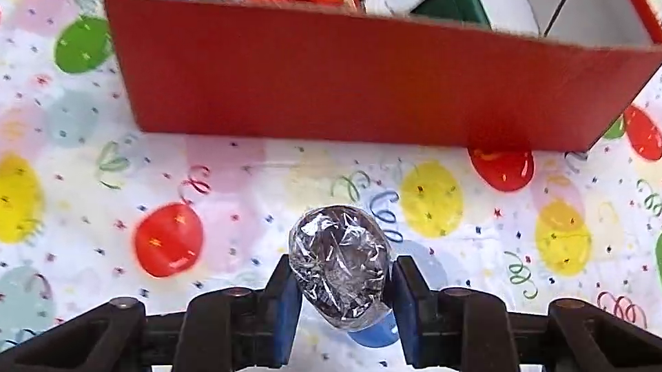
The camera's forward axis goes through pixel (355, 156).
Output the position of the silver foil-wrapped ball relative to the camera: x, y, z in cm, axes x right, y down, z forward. [-0.1, 3.4, 13.4]
